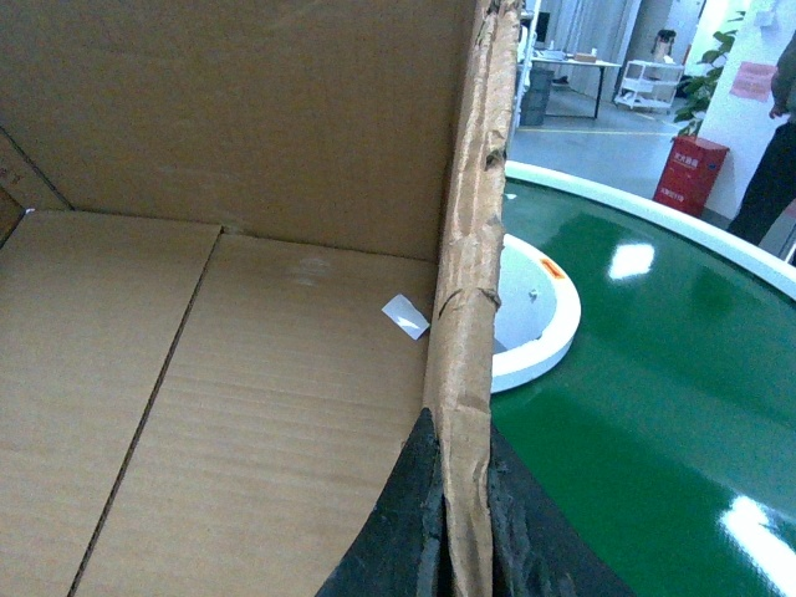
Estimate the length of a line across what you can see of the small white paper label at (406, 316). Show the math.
Physical size ≈ 3.0 cm
Edges: (390, 300), (423, 333)
Size in pixels = √((423 - 390)² + (333 - 300)²) = 47 px
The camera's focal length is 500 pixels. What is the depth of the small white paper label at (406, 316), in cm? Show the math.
Distance = focal length · physical size / size in pixels = 500 · 3.0 / 47 = 31.9 cm
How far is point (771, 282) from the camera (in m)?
1.01
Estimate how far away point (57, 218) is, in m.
0.34
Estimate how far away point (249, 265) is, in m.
0.33
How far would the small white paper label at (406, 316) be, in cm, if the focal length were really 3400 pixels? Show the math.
Distance = focal length · physical size / size in pixels = 3400 · 3.0 / 47 = 217.0 cm
